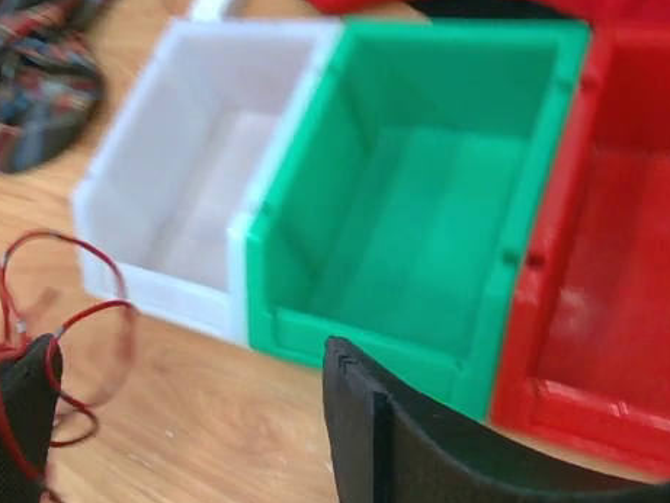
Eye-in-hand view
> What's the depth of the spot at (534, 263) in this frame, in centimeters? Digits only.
26.3
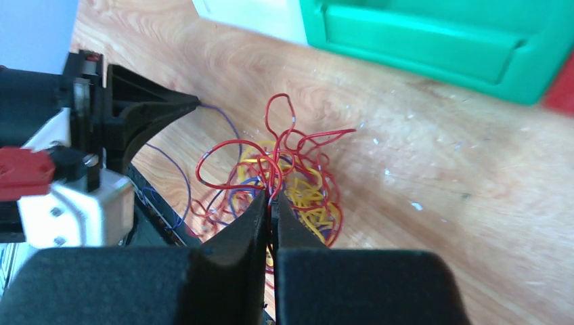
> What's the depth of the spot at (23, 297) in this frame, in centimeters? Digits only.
3.1
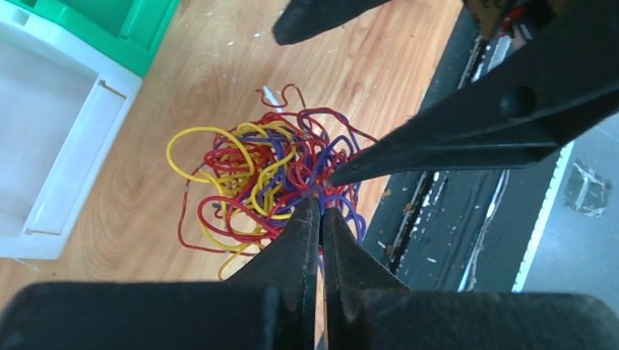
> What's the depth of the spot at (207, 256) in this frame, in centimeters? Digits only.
32.0
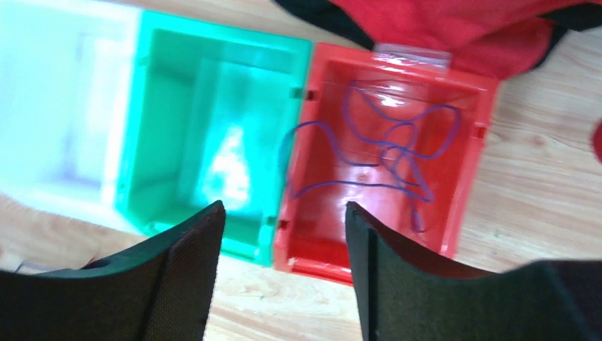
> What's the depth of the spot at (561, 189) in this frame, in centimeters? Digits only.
26.5
